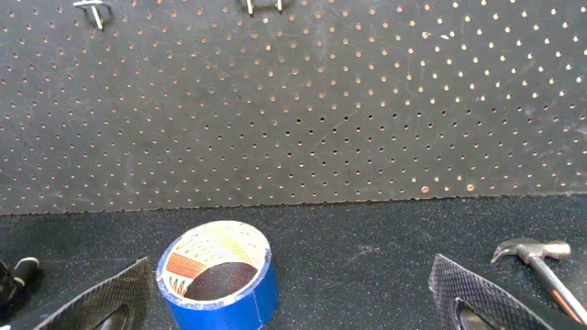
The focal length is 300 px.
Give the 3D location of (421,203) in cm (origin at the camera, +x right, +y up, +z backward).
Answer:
(15.4, -4.2, -35.7)

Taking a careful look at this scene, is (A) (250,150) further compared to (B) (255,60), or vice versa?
(A) (250,150)

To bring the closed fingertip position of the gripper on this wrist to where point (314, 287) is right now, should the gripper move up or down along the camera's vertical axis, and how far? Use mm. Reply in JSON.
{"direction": "down", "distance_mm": 77}

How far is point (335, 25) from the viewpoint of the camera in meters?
0.288

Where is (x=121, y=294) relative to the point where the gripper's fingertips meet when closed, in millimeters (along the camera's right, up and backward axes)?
(-45, -3, 21)

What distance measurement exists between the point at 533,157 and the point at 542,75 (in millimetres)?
89

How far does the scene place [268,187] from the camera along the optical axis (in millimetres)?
371

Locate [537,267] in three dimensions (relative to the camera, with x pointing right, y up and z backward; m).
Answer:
(0.214, -0.087, -0.260)

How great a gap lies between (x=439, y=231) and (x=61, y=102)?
0.444 metres

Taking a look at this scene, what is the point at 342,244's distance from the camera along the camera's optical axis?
31.3 centimetres

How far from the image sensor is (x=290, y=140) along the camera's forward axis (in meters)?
0.343

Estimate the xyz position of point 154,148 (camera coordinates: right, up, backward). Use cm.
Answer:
(-16.5, 2.4, -36.0)

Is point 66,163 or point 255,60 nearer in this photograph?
point 255,60

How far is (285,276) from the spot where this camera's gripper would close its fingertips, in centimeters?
19.9

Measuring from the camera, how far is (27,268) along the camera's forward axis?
12.27 inches

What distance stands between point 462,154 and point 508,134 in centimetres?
4.9

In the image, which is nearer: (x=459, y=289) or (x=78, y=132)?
(x=459, y=289)

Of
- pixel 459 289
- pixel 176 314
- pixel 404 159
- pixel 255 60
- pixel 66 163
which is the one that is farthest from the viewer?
pixel 66 163

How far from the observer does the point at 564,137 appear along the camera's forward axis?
12.53 inches

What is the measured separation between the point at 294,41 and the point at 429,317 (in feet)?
0.897

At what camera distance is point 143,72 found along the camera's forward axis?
32.2 centimetres

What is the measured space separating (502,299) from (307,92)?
0.275 m

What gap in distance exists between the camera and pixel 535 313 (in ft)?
0.198

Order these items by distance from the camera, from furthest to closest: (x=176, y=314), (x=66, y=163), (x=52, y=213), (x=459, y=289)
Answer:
(x=52, y=213) > (x=66, y=163) > (x=176, y=314) > (x=459, y=289)

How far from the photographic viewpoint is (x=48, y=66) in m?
0.327

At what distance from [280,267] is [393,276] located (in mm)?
106

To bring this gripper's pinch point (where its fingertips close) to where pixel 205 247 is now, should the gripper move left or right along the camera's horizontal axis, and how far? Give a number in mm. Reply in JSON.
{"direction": "left", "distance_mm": 86}
